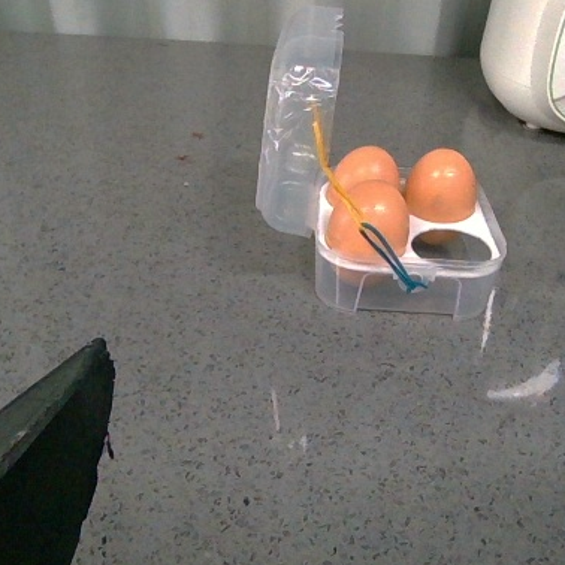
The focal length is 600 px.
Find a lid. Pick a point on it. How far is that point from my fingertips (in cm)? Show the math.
Where the fingertips would meet: at (354, 362), depth ≈ 10.2 cm
Lid: at (305, 69), depth ≈ 25.9 cm
Ahead = object depth - fingertip depth = 25.9 - 10.2 = 15.7 cm
Right of the fingertips ≈ -0.7 cm
Down from the fingertips ≈ -9.4 cm
Total distance = √(ahead² + right² + down²) = √(15.7² + (-0.7)² + (-9.4)²) = 18.3 cm
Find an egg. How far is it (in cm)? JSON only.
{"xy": [365, 163], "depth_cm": 34.2}
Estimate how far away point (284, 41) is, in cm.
27.5
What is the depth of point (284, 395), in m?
0.27
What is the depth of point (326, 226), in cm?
31.3
